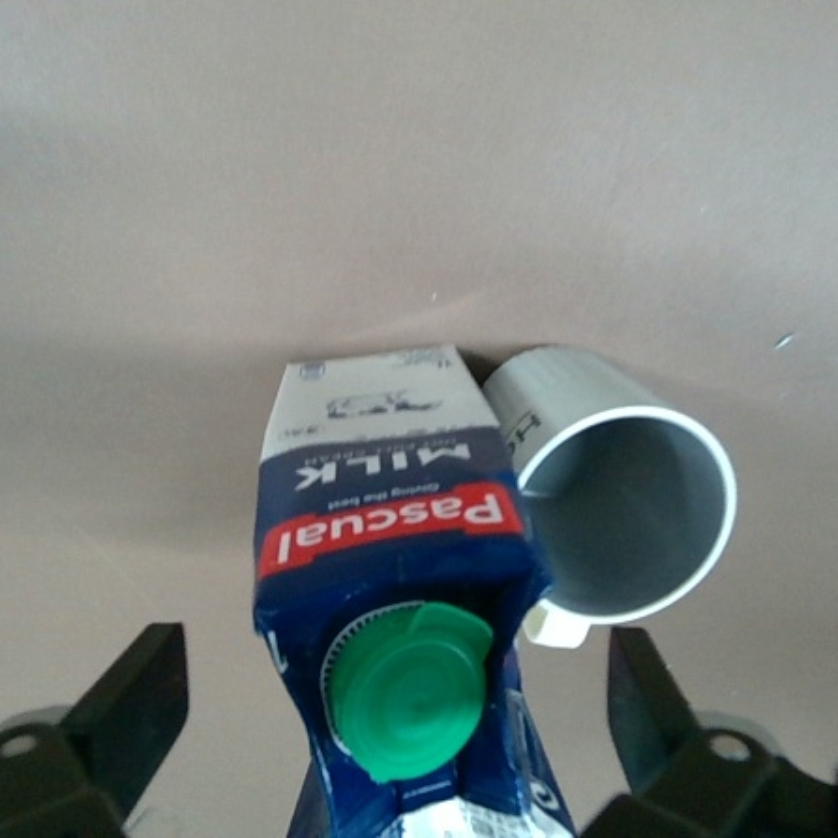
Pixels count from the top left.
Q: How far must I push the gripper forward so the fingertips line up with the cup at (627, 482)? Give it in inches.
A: 5.8 inches
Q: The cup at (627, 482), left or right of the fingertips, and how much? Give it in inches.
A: Right 3.5 inches
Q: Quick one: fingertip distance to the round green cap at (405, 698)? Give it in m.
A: 0.015 metres
